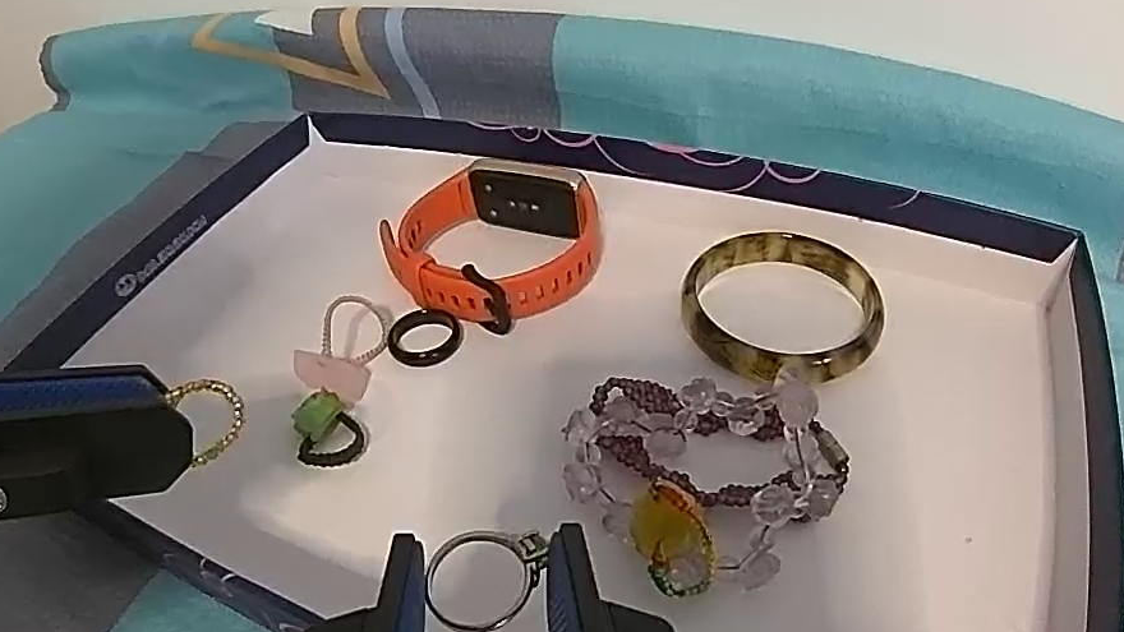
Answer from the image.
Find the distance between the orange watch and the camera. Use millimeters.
265

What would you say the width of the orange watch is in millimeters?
68

